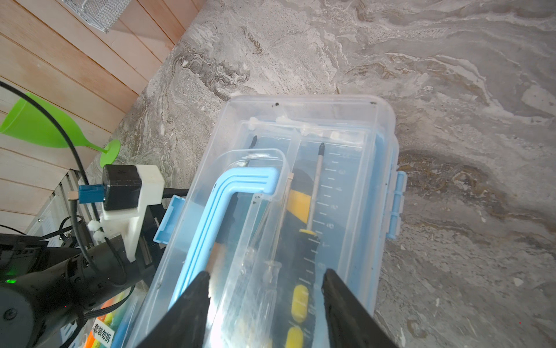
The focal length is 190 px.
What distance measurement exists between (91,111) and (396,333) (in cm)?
76.3

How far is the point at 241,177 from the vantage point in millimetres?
160

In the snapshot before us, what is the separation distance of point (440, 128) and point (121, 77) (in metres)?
0.728

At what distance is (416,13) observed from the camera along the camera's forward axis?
10.67 inches

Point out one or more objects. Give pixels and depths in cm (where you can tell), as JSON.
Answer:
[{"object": "yellow-and-black screwdriver", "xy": [313, 196]}, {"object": "smooth blue handle", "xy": [210, 217], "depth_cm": 15.5}]

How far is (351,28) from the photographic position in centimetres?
30.9

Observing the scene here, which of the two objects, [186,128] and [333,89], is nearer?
[333,89]

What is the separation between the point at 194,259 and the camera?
0.496ft

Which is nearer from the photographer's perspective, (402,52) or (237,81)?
(402,52)

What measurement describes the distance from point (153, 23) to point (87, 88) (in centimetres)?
24.8

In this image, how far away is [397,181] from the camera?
15.6 cm

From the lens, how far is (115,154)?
47.6cm

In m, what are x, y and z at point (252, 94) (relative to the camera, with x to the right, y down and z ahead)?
(-0.022, -0.130, 0.353)

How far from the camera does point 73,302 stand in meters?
0.185

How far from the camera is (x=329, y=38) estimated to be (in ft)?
1.053

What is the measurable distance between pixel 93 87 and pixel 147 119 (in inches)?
8.08

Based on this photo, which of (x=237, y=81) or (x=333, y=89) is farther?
(x=237, y=81)

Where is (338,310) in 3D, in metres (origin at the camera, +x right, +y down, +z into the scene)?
(0.029, 0.051, 0.075)
